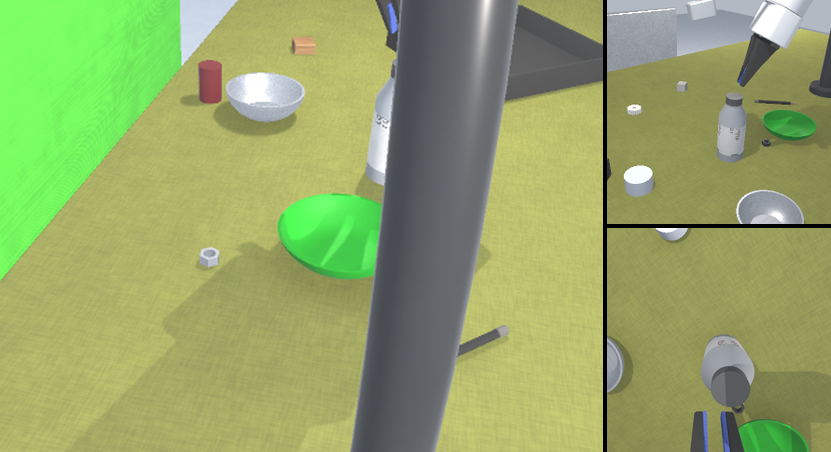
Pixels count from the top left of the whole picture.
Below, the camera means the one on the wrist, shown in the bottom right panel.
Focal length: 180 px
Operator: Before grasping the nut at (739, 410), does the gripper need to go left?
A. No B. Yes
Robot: A
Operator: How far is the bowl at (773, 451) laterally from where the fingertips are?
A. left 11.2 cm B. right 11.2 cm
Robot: B
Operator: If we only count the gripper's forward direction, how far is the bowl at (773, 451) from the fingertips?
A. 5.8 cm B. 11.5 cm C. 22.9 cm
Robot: A
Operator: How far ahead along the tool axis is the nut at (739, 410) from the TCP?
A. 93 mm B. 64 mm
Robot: A
